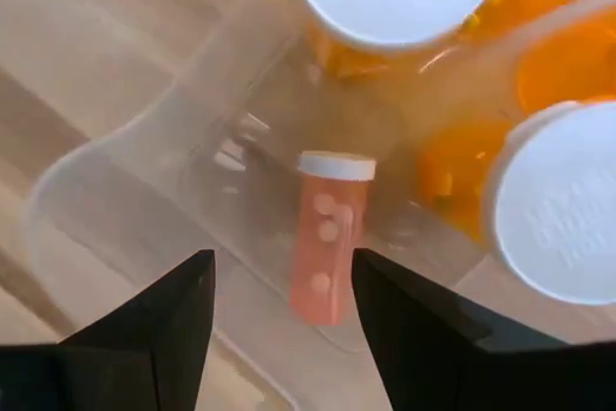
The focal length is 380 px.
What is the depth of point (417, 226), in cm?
15.9
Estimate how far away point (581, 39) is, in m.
0.141
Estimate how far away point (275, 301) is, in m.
0.171
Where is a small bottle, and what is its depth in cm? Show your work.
Location: (338, 174)
Endpoints: (323, 324), (338, 154)
Apparent size = sqrt((338 - 323)^2 + (324 - 154)^2) = 171 px
Actual size ≈ 6.5 cm
Depth = focal length * actual size / apparent size = 380 * 6.5 / 171 = 14.4 cm
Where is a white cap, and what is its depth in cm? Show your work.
Location: (554, 188)
Endpoints: (552, 108), (552, 297)
Apparent size = 297 - 108 = 189 px
Actual size ≈ 4.3 cm
Depth = focal length * actual size / apparent size = 380 * 4.3 / 189 = 8.6 cm
